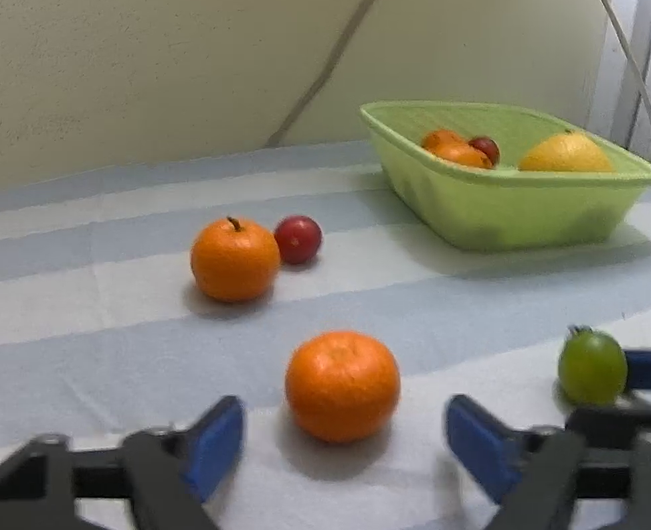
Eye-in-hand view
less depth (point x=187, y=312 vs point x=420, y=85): point x=187, y=312
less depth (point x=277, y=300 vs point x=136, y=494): point x=136, y=494
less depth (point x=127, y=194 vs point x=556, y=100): point x=127, y=194
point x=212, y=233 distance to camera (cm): 22.3
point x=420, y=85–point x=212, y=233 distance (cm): 35.3
